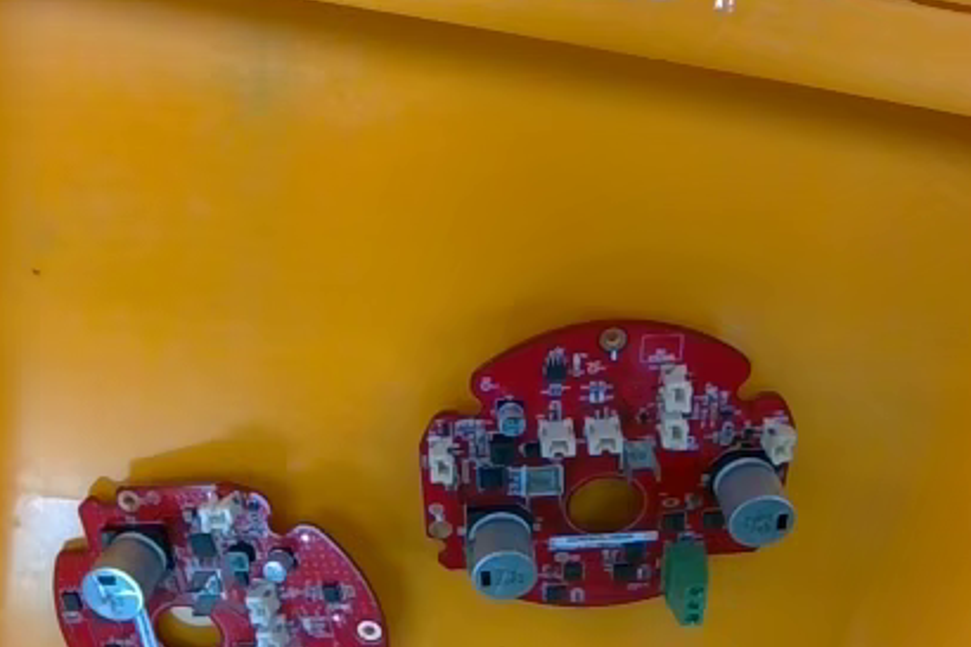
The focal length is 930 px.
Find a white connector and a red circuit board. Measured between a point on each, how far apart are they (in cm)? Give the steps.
White connector: at (600, 434), depth ≈ 21.9 cm
Red circuit board: at (628, 387), depth ≈ 22.0 cm
Difference in the image plane ≈ 1.3 cm
Depth difference = 22.0 − 21.9 = 0.1 cm
Distance = √(difference in the image plane² + depth difference²) = √(1.3² + 0.1²) = 1.3 cm
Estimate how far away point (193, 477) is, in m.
0.241
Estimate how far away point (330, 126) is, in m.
0.210
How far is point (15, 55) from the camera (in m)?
0.204
